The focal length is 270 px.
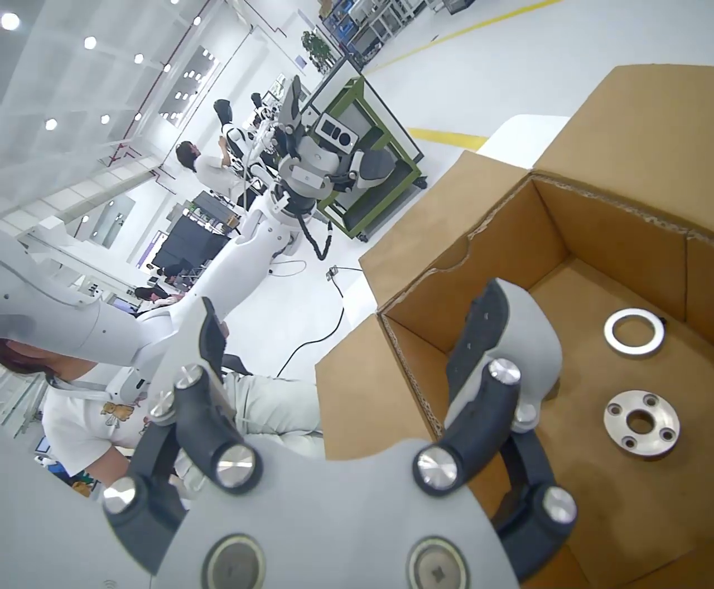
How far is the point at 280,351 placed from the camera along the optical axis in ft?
6.90

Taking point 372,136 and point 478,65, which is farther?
point 478,65

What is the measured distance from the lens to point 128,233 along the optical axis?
5.26 m

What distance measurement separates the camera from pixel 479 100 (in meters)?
1.84

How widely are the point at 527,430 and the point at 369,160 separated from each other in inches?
12.53

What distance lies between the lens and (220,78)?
207.50 inches

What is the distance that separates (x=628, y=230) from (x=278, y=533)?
0.32 meters

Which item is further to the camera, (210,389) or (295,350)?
(295,350)

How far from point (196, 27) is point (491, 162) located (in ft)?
24.63

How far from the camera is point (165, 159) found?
18.328ft

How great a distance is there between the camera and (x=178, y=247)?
4798 mm

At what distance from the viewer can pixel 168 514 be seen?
58 millimetres

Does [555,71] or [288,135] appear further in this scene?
[555,71]

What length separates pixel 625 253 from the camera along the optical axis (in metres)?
0.24

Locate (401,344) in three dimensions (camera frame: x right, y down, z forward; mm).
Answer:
(61, 68, 306)

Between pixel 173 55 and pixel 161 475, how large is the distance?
24.944 ft

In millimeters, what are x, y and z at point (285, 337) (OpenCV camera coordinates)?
(-519, 420, 2154)
